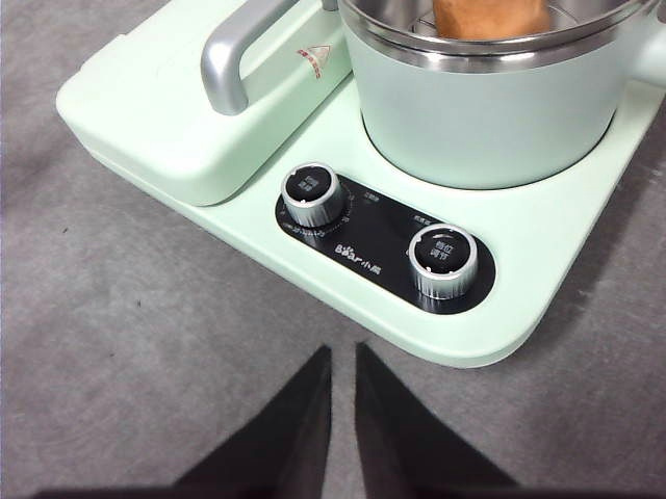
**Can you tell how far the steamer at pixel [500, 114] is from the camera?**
0.217 meters.

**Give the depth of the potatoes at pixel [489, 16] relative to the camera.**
0.220 meters.

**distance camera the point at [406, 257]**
0.248 meters.

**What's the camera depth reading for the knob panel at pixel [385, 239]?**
0.256 meters.

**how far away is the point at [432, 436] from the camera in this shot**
0.078 meters.

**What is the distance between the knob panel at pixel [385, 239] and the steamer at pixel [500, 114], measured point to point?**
0.085 meters.

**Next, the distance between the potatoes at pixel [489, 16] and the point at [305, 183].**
0.122 meters.

